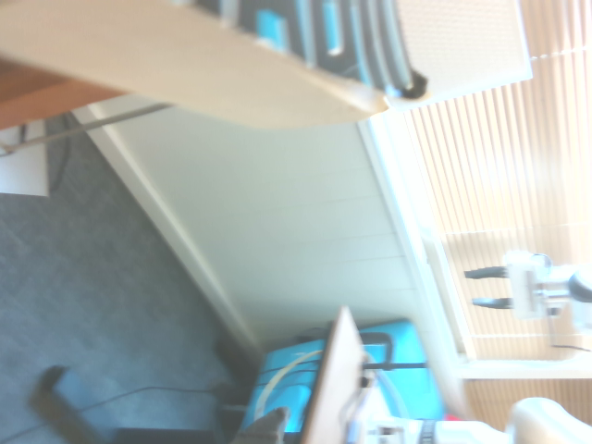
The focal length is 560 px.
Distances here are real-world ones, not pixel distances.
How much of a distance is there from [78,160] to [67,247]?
0.809 feet

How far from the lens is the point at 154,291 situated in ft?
5.92

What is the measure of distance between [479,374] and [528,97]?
39.99 inches

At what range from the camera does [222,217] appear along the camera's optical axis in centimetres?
179.3

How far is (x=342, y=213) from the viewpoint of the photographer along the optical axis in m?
1.67

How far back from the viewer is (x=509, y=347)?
1857 mm

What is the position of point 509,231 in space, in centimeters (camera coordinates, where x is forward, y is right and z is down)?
(155.2, 58.1, 4.2)

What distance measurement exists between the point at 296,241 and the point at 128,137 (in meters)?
0.60

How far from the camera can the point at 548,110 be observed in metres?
1.30

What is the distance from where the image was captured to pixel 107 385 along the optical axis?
1.58 metres

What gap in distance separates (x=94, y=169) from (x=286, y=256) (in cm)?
64.5

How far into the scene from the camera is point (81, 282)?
5.042 feet

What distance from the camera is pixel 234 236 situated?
1.83m

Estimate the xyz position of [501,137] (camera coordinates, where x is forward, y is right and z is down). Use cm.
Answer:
(137.6, 49.7, -19.3)

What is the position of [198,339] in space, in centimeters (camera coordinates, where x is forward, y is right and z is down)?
(198.9, -35.1, 43.7)

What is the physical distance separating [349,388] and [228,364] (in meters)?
1.11

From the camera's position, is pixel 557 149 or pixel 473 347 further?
pixel 473 347

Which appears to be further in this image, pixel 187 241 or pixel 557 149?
pixel 187 241

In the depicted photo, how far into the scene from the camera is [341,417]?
1066 mm

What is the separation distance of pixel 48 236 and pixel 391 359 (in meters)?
0.92
